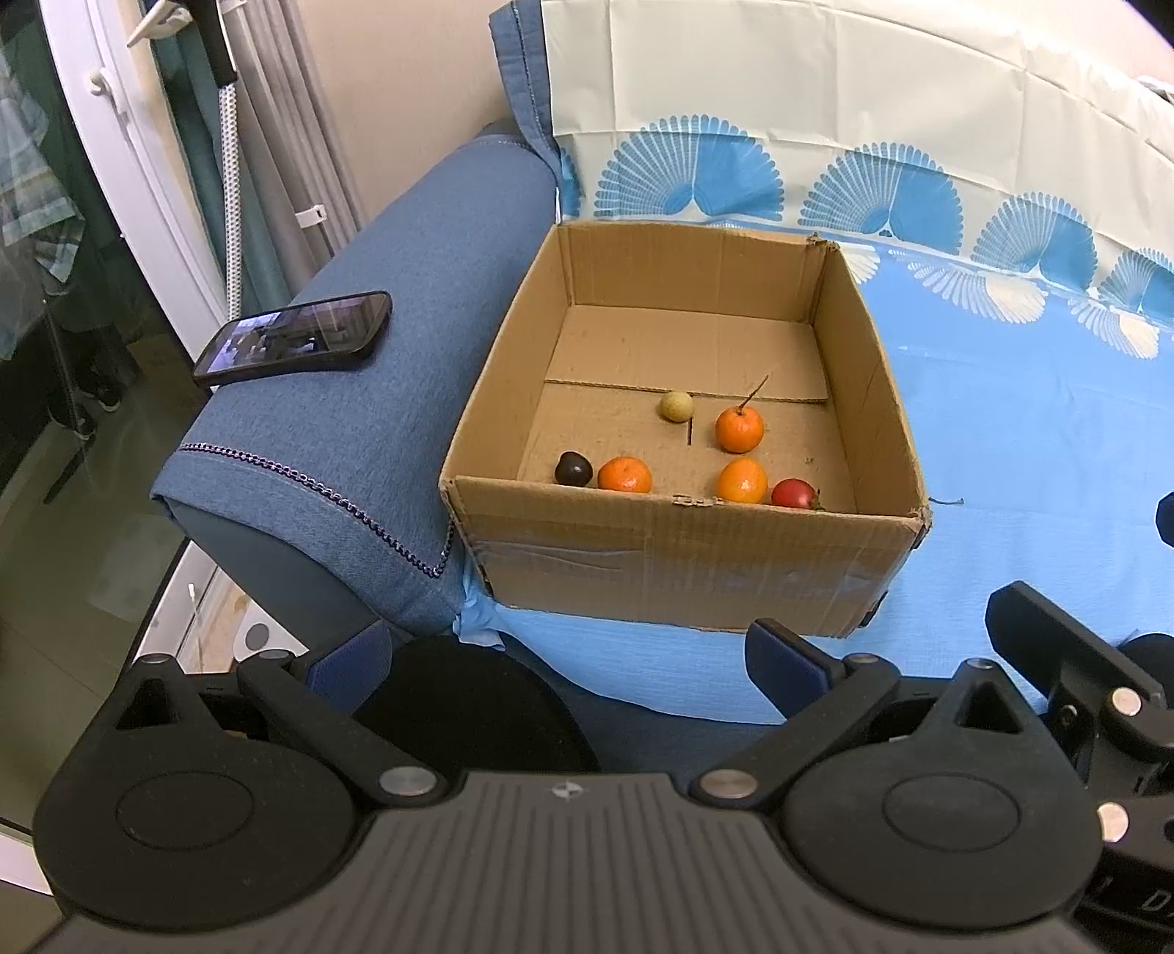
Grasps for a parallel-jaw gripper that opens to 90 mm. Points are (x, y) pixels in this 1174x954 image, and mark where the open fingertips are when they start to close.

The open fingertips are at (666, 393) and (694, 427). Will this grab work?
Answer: Yes

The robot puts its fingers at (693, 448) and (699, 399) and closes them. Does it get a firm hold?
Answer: No

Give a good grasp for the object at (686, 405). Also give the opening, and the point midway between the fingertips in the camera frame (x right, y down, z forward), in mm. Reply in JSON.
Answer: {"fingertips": [[675, 387], [679, 436]], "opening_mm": 59, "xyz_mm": [89, -67, 453]}

